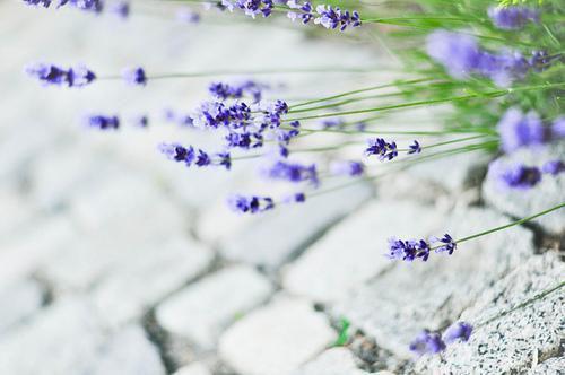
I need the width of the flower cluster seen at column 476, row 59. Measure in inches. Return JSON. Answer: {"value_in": 0.8}
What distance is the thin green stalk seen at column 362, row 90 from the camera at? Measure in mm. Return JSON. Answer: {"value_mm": 566}
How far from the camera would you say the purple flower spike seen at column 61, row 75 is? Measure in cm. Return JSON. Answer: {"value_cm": 62.0}
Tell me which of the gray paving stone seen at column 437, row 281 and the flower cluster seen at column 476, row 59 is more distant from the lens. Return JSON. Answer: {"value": "gray paving stone"}
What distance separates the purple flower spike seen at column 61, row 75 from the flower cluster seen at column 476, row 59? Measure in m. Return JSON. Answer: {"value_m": 0.248}
